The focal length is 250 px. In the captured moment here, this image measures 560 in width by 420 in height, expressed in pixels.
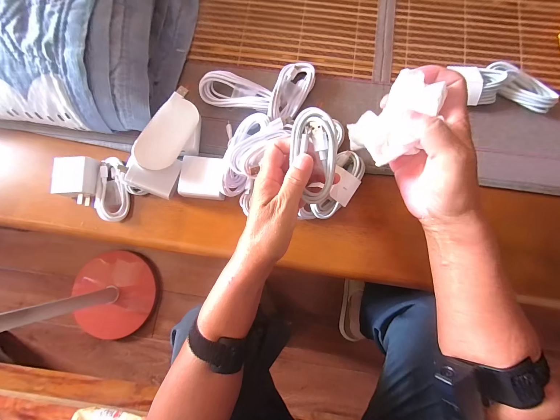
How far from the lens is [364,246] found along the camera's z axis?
34.3 cm

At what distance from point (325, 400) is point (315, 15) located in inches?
37.57

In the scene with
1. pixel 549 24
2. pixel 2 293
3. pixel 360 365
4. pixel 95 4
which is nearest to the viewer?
pixel 95 4

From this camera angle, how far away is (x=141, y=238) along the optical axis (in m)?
0.346

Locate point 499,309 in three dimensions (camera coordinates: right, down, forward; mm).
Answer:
(199, 91, 223)

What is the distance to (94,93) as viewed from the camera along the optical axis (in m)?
0.320

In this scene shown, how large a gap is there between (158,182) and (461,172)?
0.321 meters

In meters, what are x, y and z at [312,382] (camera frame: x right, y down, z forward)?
(0.099, 0.528, 0.752)

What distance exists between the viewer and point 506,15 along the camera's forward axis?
0.400 m

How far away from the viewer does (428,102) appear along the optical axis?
0.685 feet

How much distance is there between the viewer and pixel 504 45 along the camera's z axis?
0.387 m

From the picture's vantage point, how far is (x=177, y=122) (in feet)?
1.040

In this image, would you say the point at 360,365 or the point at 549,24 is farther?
the point at 360,365

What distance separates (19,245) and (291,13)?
3.927 feet

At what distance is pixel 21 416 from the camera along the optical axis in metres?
0.495

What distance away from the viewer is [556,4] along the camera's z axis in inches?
15.66

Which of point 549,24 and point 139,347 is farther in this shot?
point 139,347

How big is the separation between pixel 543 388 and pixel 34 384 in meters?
0.886

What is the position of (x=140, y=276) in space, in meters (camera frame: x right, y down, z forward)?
(-0.559, 0.269, 0.988)

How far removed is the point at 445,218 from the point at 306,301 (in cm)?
65.9

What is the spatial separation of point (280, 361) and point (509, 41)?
0.899 metres

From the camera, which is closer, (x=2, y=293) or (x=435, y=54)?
(x=435, y=54)

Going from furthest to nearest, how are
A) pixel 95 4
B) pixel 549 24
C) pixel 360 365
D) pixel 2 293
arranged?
pixel 2 293, pixel 360 365, pixel 549 24, pixel 95 4
